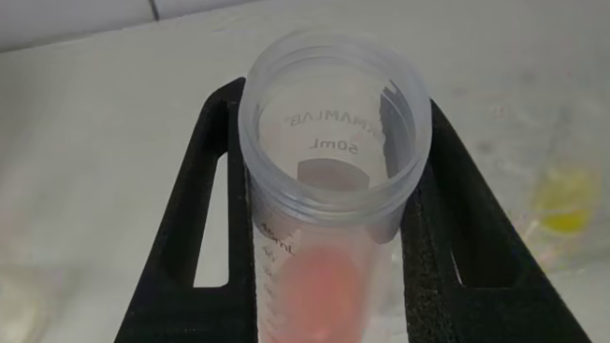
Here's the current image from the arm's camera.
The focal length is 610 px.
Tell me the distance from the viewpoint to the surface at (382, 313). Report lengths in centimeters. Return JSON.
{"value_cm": 32.7}
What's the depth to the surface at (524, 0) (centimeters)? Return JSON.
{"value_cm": 45.1}
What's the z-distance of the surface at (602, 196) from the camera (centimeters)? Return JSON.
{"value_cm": 35.7}
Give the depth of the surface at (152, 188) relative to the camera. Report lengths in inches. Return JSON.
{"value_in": 14.9}
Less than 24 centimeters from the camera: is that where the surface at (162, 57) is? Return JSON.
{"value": false}
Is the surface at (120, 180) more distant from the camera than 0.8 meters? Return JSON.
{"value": false}
